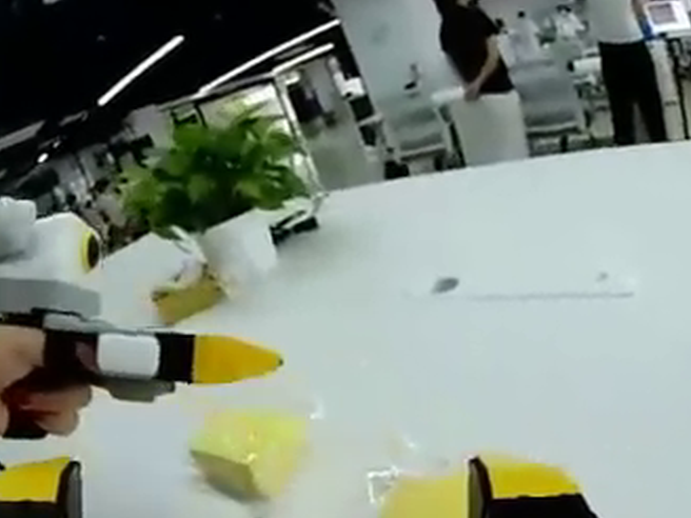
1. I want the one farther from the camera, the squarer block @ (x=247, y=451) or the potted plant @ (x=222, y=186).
The potted plant, by depth.
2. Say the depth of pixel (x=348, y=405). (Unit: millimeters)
Close to 424mm.
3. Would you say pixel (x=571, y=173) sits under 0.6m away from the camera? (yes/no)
no
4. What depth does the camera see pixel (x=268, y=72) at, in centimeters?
523.8cm, roughly.
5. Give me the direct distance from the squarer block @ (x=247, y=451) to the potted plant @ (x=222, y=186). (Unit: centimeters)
Looks like 55.0cm.
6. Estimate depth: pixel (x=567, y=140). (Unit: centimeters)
286.5cm or so.
